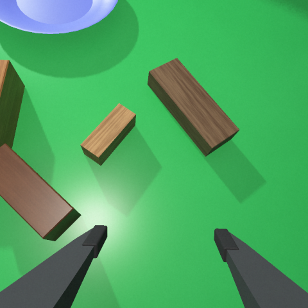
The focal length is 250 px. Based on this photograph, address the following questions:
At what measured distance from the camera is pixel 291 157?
306 millimetres

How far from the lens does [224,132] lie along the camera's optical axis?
0.916 ft

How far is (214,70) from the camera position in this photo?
1.138 feet

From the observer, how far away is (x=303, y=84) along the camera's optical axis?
1.162ft

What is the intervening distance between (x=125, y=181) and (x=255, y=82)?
0.233 meters

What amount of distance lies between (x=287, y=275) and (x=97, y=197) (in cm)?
21.6

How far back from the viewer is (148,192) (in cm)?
27.1

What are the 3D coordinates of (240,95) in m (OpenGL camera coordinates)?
(0.119, 0.081, -0.335)

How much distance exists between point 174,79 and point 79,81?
120mm

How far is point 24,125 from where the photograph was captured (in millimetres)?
286

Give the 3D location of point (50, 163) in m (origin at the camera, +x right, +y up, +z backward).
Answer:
(-0.112, -0.011, -0.272)

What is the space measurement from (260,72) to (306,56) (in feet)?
0.301

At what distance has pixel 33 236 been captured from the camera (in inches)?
9.58

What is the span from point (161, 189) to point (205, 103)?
0.374 ft

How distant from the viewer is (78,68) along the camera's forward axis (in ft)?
1.060

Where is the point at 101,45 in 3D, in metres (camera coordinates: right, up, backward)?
(-0.073, 0.149, -0.342)

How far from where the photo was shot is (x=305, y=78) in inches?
14.17
